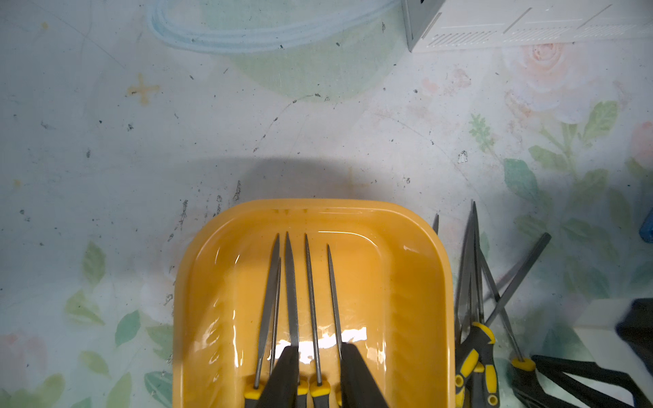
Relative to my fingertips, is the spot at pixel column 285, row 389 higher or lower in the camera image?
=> lower
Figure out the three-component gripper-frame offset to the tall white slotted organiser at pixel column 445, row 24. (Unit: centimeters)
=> right by 10.4cm, up by 13.6cm and forward by 17.3cm
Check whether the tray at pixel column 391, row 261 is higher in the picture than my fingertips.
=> yes
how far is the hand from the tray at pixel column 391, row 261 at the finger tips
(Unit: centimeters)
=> about 12.5cm
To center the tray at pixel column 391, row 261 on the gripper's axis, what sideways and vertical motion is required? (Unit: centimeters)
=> right by 6.4cm and down by 3.5cm
